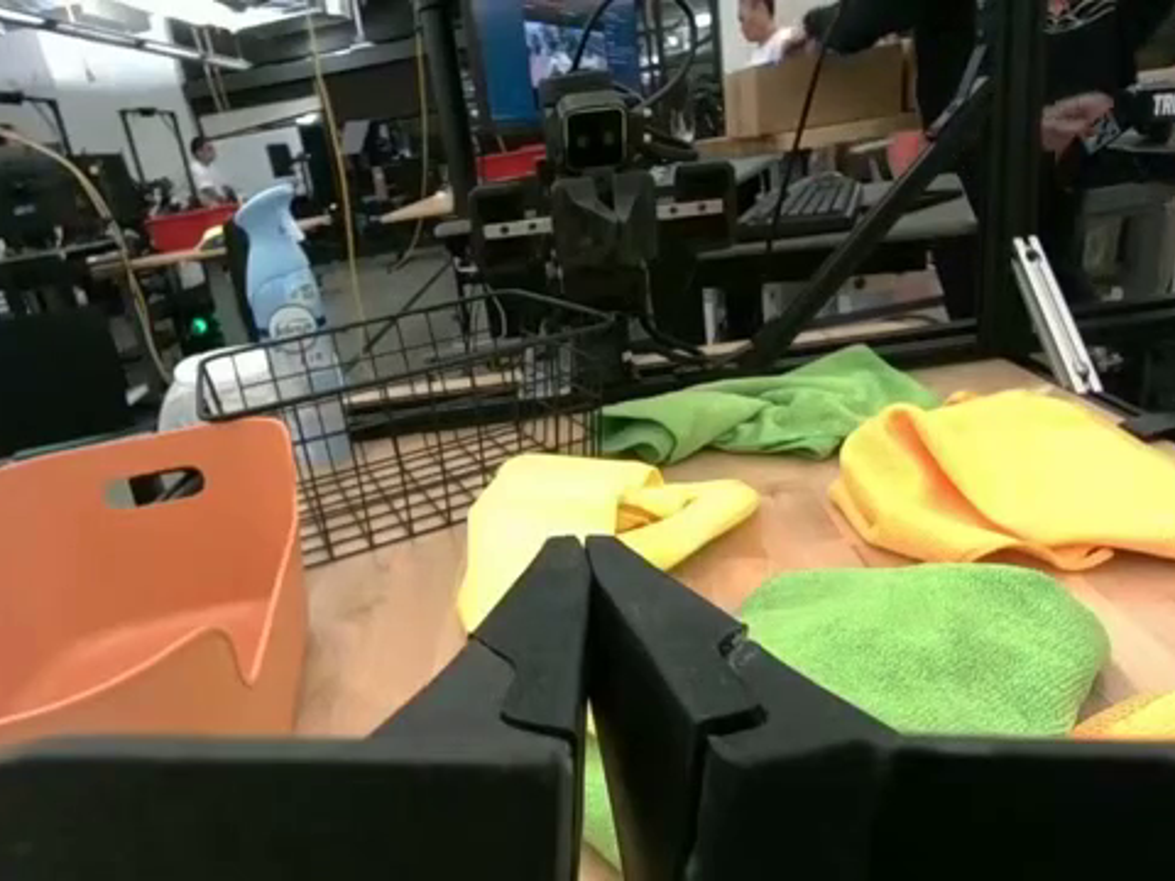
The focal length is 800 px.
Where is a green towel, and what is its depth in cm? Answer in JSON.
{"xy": [760, 414], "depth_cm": 63.0}
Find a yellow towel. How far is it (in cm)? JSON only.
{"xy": [987, 475], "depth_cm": 46.3}
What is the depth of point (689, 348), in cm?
81.5
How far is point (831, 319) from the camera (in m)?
0.898
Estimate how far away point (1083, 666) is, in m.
0.309
